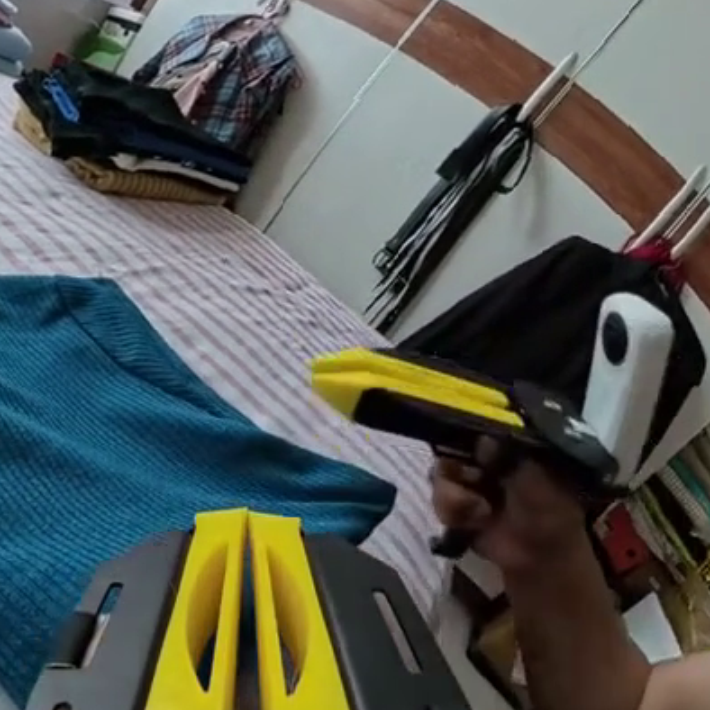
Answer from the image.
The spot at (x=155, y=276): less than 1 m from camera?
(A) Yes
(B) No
A
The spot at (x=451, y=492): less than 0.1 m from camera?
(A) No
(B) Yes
A
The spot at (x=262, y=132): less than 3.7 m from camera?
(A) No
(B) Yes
B
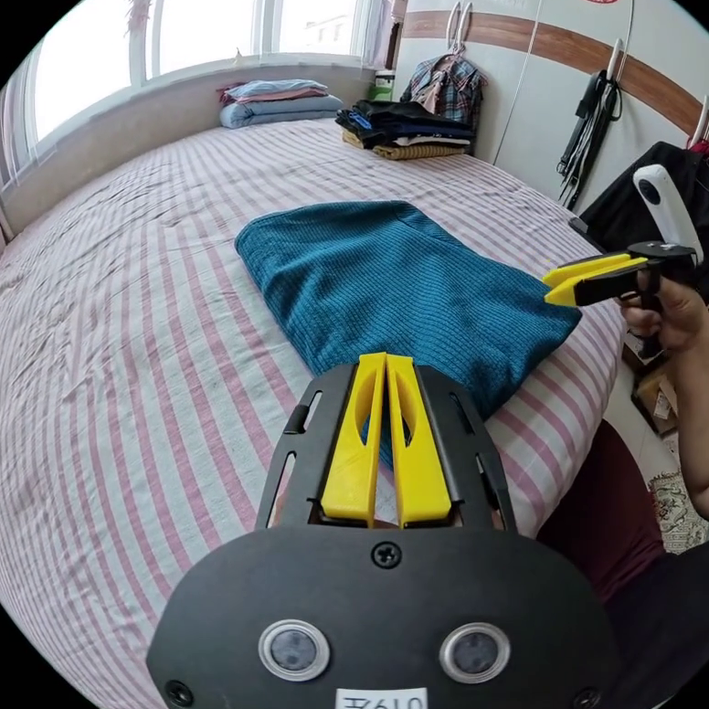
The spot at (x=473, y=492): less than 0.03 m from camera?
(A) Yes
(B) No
B
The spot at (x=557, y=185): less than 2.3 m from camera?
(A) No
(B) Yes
B
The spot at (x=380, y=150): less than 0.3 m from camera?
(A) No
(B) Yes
A
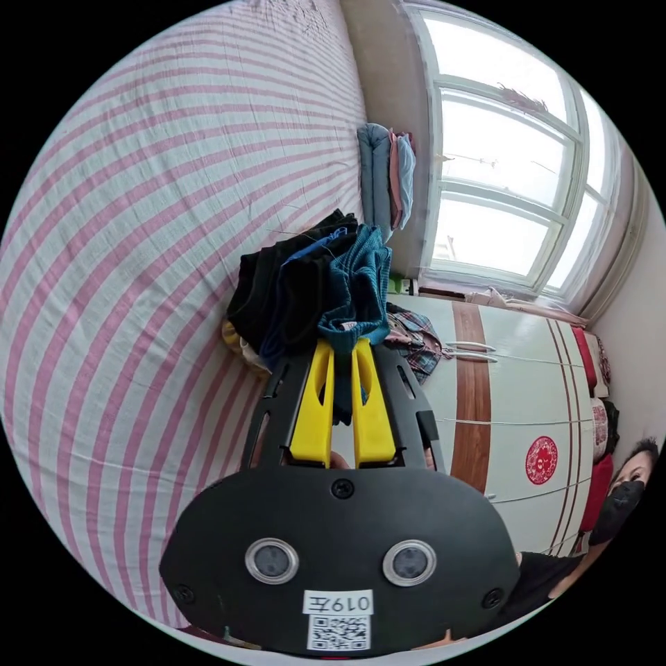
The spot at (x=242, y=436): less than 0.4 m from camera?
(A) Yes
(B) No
A
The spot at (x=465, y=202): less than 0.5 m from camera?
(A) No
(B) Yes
A
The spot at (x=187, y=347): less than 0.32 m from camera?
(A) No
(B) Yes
B
